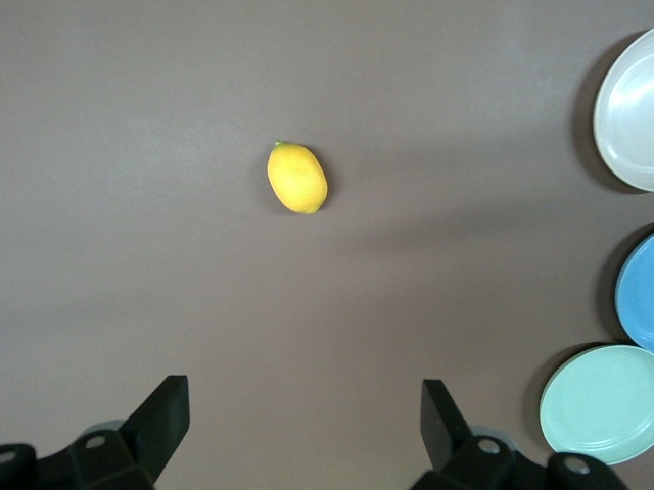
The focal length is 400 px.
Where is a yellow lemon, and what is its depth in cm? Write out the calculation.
Pixel: (297, 179)
Opposite edges: (279, 142), (314, 212)
Apparent span = √((314 - 279)² + (212 - 142)²) = 78 px
Real span ≈ 9.3 cm
Depth = focal length · real span / apparent span = 400 · 9.3 / 78 = 47.7 cm
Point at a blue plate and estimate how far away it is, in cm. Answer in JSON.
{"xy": [639, 291], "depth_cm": 53.6}
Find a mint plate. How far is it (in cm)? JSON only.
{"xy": [603, 403], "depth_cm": 58.3}
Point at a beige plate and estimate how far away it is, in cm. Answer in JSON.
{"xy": [628, 113], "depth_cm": 48.7}
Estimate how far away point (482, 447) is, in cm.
10.4
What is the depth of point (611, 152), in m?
0.491
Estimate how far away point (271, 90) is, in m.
0.482
